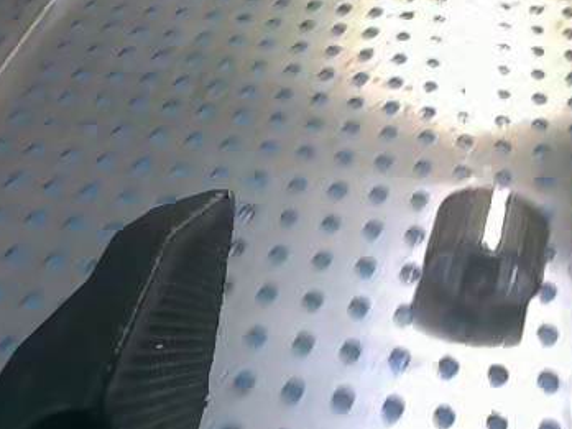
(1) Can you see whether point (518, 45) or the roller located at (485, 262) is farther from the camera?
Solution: point (518, 45)
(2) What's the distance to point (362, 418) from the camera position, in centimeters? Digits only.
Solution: 18.5
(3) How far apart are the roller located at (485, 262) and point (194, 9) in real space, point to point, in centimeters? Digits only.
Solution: 18.4
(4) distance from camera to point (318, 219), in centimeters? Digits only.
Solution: 22.3
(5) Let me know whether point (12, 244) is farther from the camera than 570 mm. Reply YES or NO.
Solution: NO
